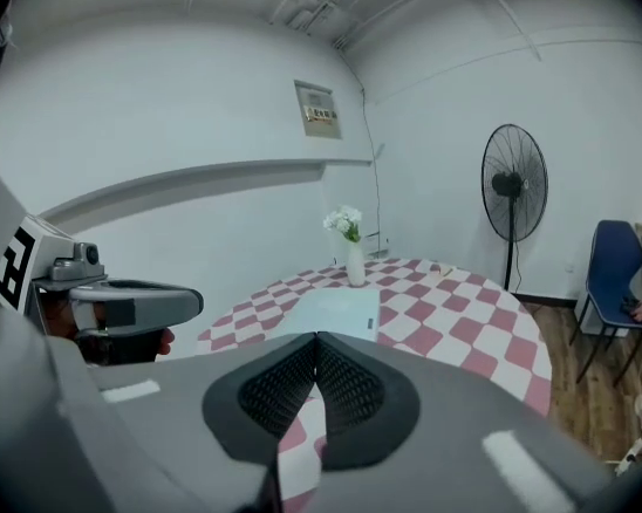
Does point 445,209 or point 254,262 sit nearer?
point 254,262

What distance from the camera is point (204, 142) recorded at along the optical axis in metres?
0.785

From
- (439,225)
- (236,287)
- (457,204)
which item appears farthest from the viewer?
(439,225)

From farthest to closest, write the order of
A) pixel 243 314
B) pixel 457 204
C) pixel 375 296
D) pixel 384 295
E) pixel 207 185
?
pixel 457 204
pixel 207 185
pixel 243 314
pixel 384 295
pixel 375 296

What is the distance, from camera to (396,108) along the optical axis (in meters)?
1.318

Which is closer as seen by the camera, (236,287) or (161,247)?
(161,247)

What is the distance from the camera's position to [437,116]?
1.104 metres

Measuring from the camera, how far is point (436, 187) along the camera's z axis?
1363 millimetres

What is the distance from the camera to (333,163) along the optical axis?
1425mm

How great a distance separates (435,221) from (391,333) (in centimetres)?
148.6

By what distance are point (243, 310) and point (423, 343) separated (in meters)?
0.614

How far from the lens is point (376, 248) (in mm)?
1859

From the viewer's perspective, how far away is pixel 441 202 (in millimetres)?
1377

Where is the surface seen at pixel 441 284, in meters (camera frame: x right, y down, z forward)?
(0.405, 0.096, 0.535)

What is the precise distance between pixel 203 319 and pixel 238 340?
0.767 meters

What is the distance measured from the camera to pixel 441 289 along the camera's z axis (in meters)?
0.505

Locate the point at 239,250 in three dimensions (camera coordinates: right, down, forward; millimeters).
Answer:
(-548, -41, 1131)

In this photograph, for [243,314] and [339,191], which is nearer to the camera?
[243,314]

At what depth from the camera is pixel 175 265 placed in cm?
88.9

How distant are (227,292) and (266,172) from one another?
0.887m

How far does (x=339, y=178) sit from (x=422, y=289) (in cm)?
124.9

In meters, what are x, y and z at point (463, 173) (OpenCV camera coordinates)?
(1.176, -0.667, 1.150)

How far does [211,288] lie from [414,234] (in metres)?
1.821
